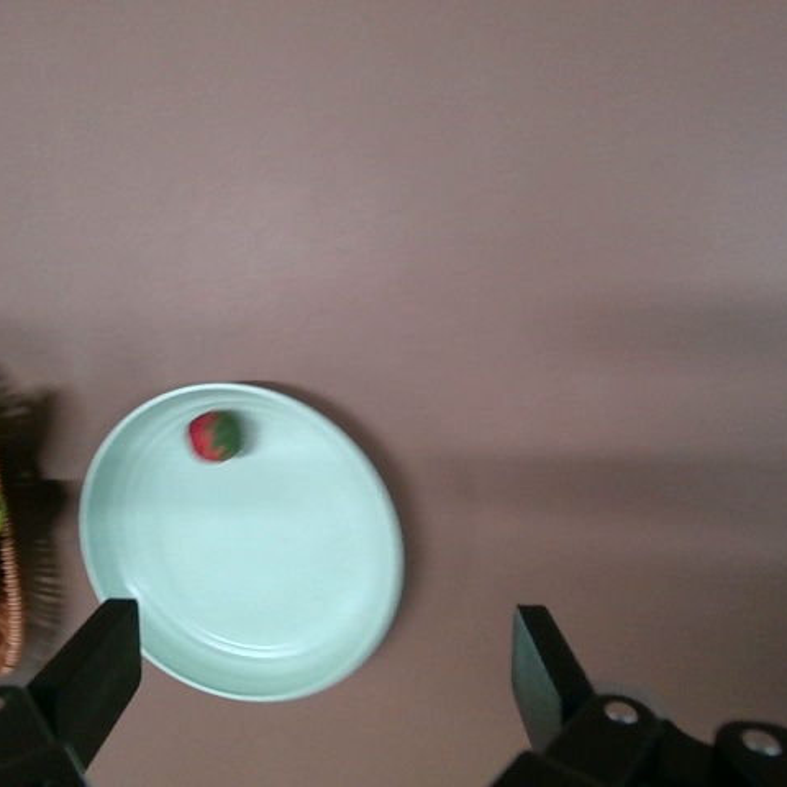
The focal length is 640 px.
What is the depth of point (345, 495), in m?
0.374
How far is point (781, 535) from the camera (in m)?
0.336
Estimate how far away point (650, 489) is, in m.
0.345
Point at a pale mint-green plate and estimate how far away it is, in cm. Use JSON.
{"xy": [266, 574], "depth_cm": 39.6}
